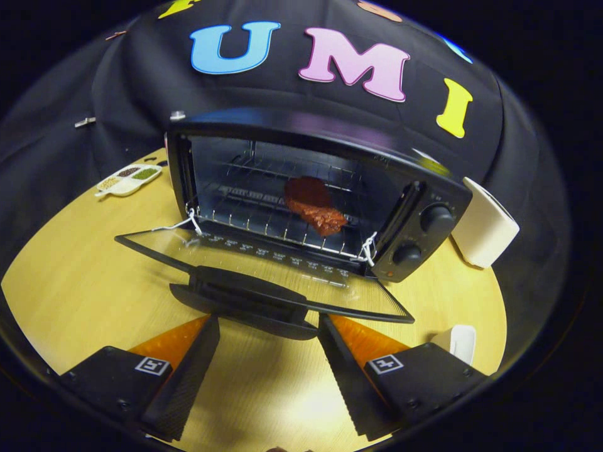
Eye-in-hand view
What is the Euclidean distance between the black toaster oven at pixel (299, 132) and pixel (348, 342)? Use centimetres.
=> 18.1 centimetres
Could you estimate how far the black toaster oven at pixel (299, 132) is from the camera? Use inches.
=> 6.2 inches
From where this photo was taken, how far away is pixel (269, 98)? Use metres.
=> 0.553 metres
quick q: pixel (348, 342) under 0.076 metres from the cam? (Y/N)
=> N
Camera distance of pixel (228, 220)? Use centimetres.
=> 26.7 centimetres
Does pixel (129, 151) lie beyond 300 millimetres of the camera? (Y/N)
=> Y
